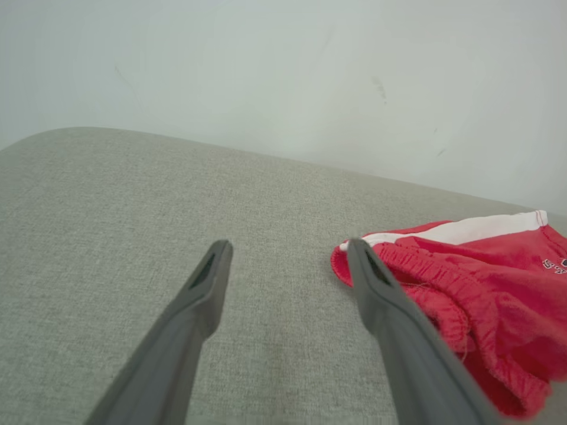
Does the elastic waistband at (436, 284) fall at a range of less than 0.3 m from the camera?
yes
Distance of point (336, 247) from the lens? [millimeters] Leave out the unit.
236
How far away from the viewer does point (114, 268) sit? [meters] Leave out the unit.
0.185
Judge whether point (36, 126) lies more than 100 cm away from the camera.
no
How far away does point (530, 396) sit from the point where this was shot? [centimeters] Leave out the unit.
14.2
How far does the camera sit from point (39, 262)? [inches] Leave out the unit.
7.1
